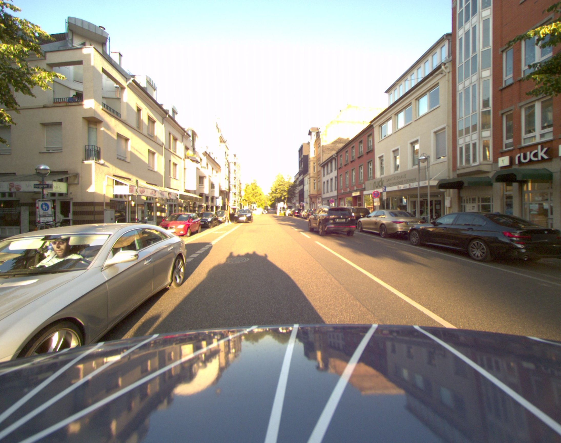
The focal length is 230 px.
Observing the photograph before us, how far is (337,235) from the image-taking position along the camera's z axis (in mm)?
13800

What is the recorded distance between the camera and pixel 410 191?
15.8 metres

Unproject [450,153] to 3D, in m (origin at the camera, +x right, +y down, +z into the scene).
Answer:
(9.85, -3.92, 12.55)

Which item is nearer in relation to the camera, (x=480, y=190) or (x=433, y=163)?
(x=480, y=190)

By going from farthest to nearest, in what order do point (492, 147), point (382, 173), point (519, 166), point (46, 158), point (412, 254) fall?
point (382, 173)
point (46, 158)
point (492, 147)
point (519, 166)
point (412, 254)

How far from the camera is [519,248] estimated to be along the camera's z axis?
5.43 meters

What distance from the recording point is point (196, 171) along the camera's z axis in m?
28.9

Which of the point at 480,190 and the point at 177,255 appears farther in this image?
the point at 480,190

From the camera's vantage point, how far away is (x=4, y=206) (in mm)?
15344

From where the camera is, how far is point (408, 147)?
1650 cm

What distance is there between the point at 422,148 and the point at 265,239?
40.2 feet

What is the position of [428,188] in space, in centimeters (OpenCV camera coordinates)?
(926, -206, 1379)

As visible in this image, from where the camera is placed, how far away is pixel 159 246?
14.9 ft

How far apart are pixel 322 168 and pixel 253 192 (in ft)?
85.8

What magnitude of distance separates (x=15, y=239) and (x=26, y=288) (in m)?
17.1

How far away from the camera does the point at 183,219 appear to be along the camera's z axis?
581 inches

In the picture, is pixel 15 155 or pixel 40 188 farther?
pixel 15 155

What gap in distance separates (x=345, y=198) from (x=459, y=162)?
62.9 feet

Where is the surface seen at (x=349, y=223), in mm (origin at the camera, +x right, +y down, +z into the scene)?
(3393, 74, 11188)

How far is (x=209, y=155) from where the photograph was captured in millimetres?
38052

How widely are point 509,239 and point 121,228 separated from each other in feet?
64.7

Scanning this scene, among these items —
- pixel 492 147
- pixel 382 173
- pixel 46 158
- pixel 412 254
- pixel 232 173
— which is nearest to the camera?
pixel 412 254

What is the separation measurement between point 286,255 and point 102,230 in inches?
473
